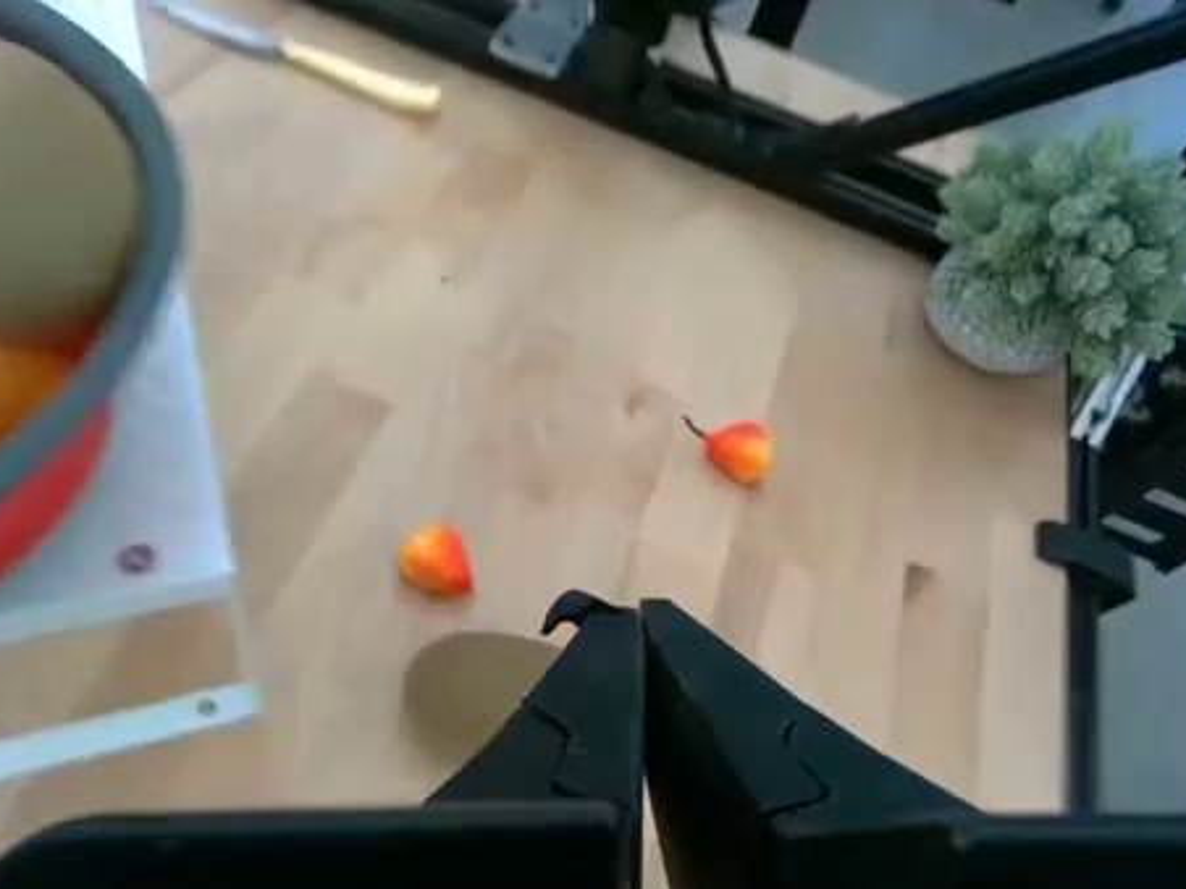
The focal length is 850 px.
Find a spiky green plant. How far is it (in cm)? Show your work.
Location: (1071, 237)
Opposite edges: (1060, 136), (1100, 377)
Span in the image = sqrt((1100 - 1060)**2 + (377 - 136)**2) = 244 px
True span ~ 13.2 cm
Distance from the camera = focal length * true span / span in the image = 850 * 13.2 / 244 = 46.0 cm
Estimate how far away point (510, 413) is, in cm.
45.0
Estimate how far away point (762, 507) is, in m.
0.451
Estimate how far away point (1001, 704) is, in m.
0.418
